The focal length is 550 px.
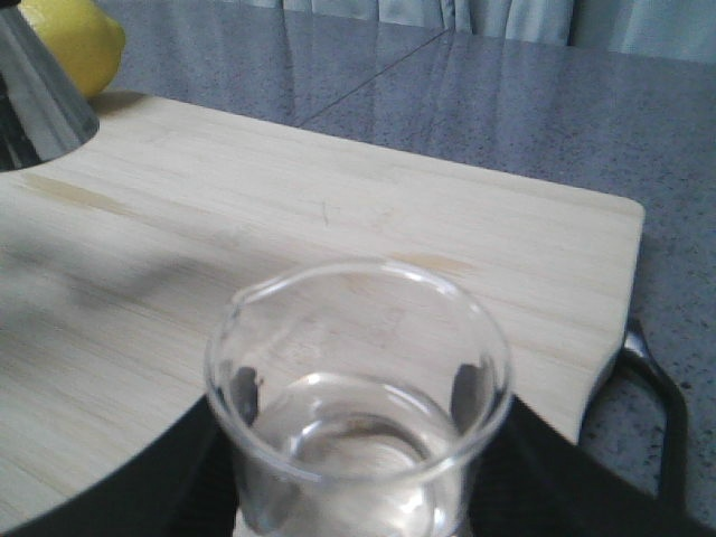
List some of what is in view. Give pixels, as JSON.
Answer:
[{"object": "glass beaker", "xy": [359, 403]}]

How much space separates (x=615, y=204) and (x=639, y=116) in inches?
6.76

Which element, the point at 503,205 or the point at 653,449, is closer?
the point at 653,449

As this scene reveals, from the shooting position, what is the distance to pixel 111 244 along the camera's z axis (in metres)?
0.216

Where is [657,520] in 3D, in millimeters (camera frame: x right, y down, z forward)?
(34, 30, 64)

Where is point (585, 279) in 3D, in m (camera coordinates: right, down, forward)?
(0.080, 0.008, 0.198)

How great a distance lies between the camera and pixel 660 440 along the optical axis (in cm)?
16.0

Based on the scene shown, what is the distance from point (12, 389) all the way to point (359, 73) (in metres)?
0.365

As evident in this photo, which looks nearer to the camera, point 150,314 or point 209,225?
point 150,314

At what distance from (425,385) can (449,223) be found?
117mm

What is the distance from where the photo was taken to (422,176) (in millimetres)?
265

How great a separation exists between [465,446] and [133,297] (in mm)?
140

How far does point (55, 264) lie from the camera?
204mm

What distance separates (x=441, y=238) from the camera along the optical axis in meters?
0.219

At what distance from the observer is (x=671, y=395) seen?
0.532ft

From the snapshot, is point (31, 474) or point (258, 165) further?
point (258, 165)

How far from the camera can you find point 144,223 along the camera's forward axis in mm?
228

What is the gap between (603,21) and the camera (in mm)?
521
